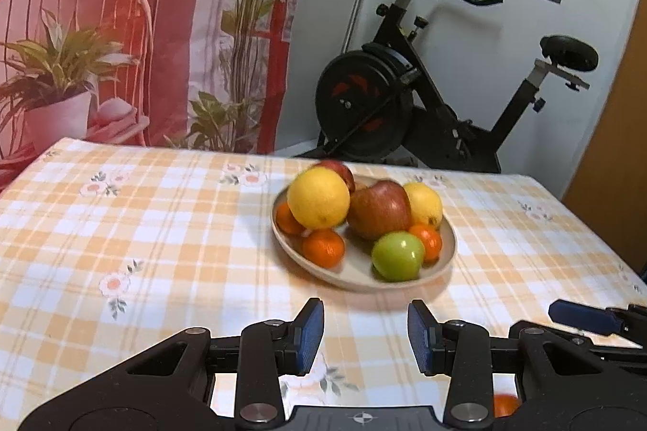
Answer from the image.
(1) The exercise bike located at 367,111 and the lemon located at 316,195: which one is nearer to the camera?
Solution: the lemon
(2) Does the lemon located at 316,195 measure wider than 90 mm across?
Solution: no
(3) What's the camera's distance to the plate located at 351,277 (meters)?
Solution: 0.331 m
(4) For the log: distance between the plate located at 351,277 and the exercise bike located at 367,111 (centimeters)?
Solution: 119.6 cm
